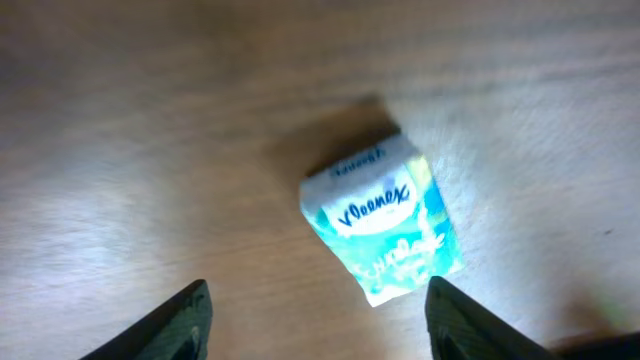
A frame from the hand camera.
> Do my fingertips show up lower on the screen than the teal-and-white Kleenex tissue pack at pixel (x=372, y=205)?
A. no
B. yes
B.
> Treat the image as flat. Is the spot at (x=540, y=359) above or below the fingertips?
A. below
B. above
A.
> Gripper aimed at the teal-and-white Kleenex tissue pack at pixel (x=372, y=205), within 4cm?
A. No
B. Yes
B.
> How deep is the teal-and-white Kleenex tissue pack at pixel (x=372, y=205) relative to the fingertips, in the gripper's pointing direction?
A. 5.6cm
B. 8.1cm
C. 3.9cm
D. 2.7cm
C.
